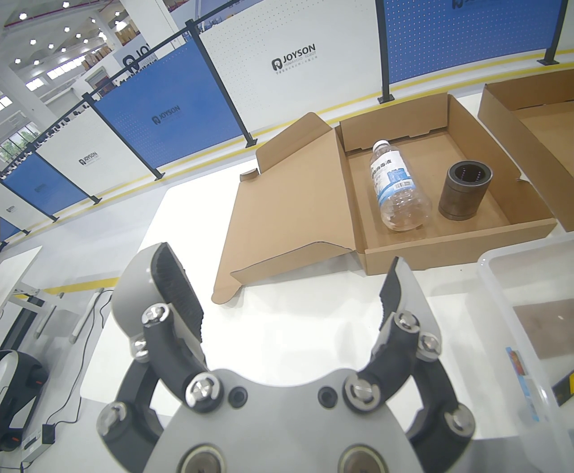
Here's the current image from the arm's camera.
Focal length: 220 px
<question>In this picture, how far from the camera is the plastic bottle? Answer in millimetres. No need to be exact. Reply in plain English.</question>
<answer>The depth of the plastic bottle is 301 millimeters.</answer>
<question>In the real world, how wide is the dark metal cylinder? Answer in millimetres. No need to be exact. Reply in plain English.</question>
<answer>For the dark metal cylinder, the width is 52 millimeters.</answer>
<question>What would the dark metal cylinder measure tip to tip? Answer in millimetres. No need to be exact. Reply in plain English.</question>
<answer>The overall length of the dark metal cylinder works out to 83 millimeters.</answer>
